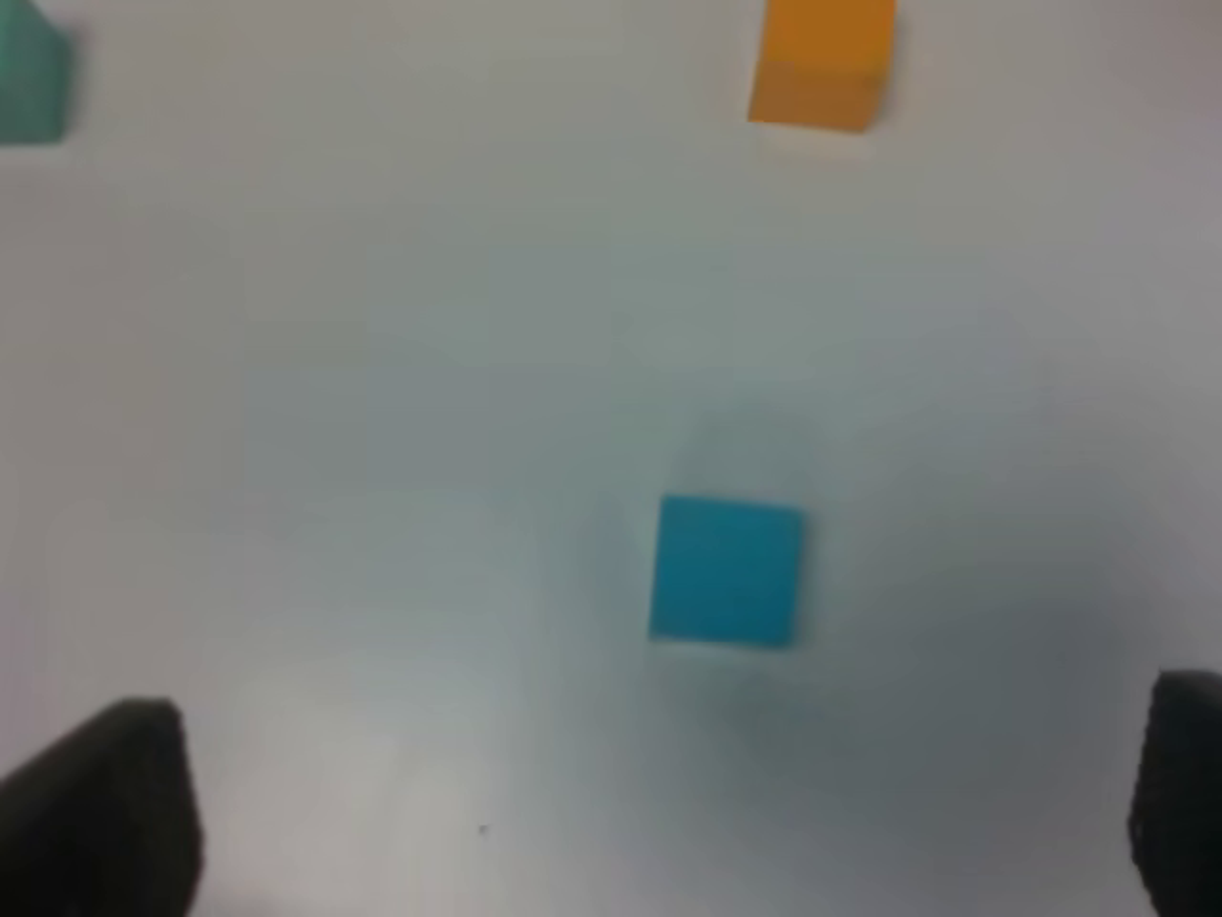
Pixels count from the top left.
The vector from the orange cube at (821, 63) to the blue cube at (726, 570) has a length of 7 inches.
